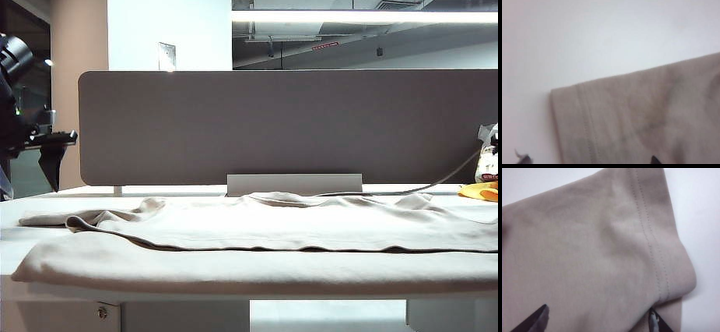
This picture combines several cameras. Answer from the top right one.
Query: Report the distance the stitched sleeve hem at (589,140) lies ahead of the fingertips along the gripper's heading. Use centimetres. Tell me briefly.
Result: 5 centimeters forward.
